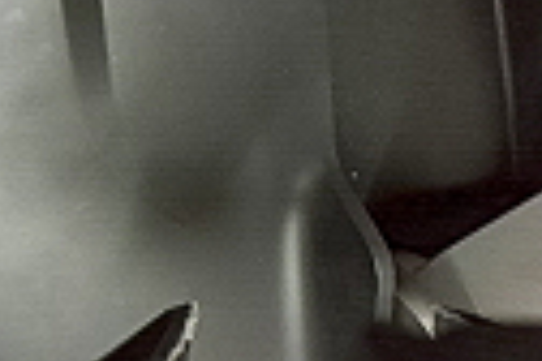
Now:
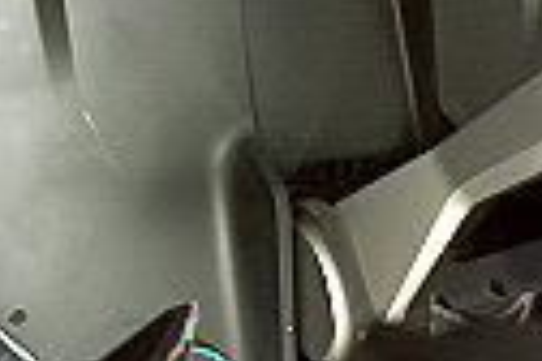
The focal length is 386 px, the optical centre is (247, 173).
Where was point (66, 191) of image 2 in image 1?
[95, 244]
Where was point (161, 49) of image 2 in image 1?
[225, 52]
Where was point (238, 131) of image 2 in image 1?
[318, 162]
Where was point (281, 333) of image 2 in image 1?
out of view
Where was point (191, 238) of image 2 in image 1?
[253, 301]
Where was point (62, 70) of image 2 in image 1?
[94, 78]
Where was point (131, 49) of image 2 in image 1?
[186, 52]
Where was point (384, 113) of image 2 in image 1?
[479, 135]
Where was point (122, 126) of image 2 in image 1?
[171, 157]
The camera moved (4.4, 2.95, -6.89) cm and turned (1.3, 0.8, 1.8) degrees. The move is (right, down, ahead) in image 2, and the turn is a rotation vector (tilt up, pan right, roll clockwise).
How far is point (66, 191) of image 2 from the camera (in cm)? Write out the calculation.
Same point in image 1: (95, 244)
Lens distortion: small
Corrected for the turn = (95, 244) rotated by (-1.3, -0.8, -1.8) degrees = (90, 258)
Shift in y = 258 − 191 = 67 px
Pixels from centre = 258 − 173 = 85 px
Depth = (focal length × move down − pixels from centre × move ahead) / shift = (386 × 2.95 − 85 × (-6.89)) / 67 = (1138.7 − (-585.65)) / 67 = 1724.35 / 67 = 25.7 cm
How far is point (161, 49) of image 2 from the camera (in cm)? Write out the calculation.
Same point in image 1: (225, 52)
Lens distortion: small
Corrected for the turn = (225, 52) rotated by (-1.3, -0.8, -1.8) degrees = (216, 62)
Shift in x = 216 − 161 = 55 px
Pixels from centre = 216 − 247 = -31 px
Depth = (focal length × move right − pixels from centre × move ahead) / shift = (386 × 4.4 − (-31) × (-6.89)) / 55 = (1698.4 − 213.59) / 55 = 1484.81 / 55 = 27.0 cm
